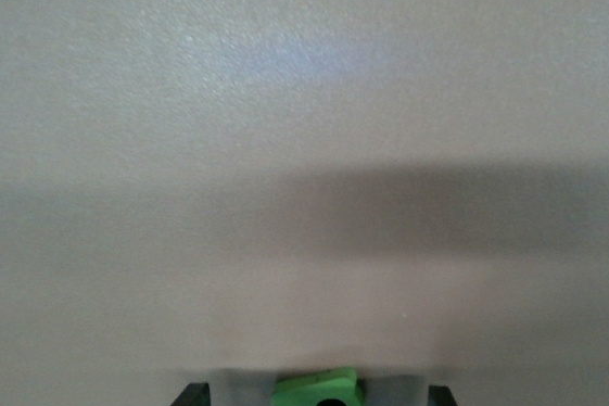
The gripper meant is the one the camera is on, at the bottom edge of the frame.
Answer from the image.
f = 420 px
Measured at the fingertips, my distance to the green letter at (320, 401) is 0.012 m.
